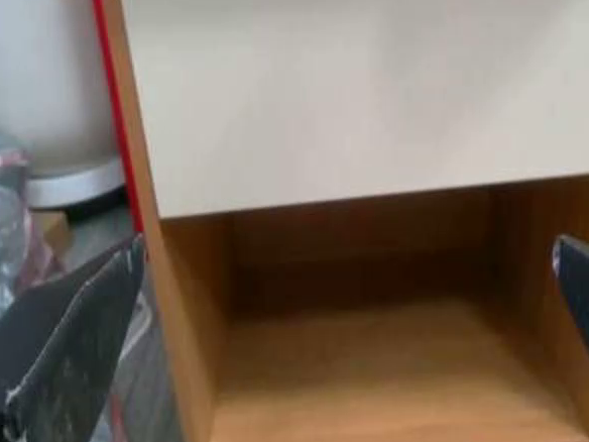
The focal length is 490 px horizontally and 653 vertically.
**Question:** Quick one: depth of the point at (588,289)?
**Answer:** Roughly 0.106 metres.

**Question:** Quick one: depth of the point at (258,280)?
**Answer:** Roughly 0.707 metres.

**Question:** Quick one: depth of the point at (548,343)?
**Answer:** Roughly 0.531 metres.

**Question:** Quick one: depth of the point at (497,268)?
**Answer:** Roughly 0.663 metres.

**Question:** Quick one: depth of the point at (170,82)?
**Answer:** Roughly 0.336 metres.

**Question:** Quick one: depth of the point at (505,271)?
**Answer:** Roughly 0.647 metres.

